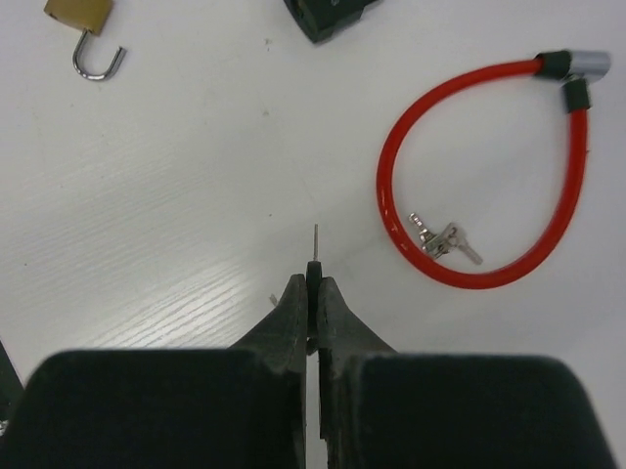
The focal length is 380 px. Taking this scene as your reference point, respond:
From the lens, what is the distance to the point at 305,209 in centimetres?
29.7

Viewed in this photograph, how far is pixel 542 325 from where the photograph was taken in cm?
31.5

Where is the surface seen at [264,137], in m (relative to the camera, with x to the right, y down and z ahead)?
(-0.040, -0.079, 0.298)

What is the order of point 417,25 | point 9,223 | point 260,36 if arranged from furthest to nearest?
point 417,25
point 260,36
point 9,223

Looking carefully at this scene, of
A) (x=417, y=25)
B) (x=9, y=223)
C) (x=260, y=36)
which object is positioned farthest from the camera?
(x=417, y=25)

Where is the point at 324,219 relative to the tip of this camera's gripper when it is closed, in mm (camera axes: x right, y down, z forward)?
(7, -34, 149)

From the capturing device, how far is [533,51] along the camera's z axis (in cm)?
34.1

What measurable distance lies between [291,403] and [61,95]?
0.320 metres

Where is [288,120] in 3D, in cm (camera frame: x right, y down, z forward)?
(-2.2, -9.3, 30.2)

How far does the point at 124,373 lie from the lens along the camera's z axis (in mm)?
33

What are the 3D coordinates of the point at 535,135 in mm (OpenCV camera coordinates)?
(192, -91, 332)

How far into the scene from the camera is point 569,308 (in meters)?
0.321

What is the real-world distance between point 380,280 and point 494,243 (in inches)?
4.05

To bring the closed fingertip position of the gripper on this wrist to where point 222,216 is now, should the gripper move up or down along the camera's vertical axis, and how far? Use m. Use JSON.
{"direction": "up", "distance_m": 0.035}

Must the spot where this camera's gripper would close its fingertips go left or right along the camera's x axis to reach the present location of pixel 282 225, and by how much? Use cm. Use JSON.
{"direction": "left", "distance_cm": 2.5}

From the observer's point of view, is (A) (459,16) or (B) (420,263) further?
(A) (459,16)

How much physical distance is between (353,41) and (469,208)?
0.169m

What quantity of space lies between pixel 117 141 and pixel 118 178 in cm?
2.8

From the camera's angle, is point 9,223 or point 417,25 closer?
point 9,223

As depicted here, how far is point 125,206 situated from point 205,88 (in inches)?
4.29

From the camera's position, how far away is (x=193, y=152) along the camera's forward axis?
0.289 m

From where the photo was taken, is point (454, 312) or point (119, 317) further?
point (454, 312)

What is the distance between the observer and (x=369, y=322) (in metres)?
0.295

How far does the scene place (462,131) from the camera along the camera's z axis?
32.3cm

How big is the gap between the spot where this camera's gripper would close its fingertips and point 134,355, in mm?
116

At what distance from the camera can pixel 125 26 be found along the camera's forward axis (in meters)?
0.292

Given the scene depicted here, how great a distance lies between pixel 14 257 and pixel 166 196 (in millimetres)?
111
